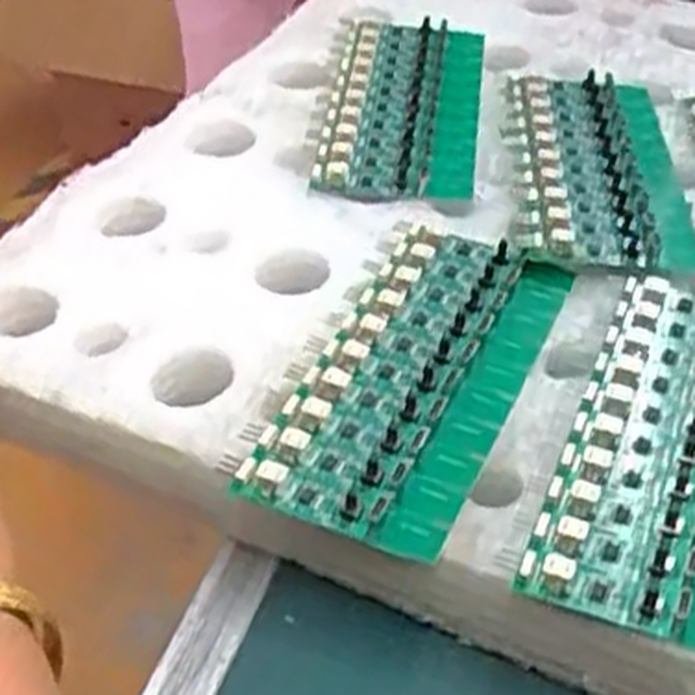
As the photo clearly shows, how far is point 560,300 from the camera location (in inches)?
15.84

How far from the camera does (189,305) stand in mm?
411

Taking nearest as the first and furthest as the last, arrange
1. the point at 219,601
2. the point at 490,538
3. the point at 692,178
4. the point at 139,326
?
the point at 490,538 < the point at 219,601 < the point at 139,326 < the point at 692,178

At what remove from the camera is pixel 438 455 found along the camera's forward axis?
351mm

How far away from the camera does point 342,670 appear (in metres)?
0.341

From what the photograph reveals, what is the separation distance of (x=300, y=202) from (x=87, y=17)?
4.131ft

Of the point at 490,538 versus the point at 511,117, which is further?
the point at 511,117

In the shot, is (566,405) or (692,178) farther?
(692,178)

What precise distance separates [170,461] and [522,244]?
0.144 m

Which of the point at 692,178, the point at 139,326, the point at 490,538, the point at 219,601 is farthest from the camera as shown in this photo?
the point at 692,178

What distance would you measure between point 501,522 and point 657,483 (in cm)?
4.7

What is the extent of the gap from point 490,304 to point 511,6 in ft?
0.814

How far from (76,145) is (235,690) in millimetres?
1704

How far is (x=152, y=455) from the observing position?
14.44 inches

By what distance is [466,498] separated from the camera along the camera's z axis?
13.34 inches

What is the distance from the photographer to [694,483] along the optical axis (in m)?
0.336

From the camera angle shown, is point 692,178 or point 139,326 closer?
point 139,326

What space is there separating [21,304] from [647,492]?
8.77 inches

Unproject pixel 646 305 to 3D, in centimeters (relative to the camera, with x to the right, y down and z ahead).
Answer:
(10.0, -1.4, 39.2)

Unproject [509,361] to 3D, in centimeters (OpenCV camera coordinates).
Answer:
(5.2, 0.4, 38.0)

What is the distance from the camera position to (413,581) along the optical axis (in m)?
0.334

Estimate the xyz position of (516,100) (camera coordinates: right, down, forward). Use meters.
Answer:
(0.071, -0.104, 0.494)

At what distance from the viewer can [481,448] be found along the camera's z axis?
0.353 m
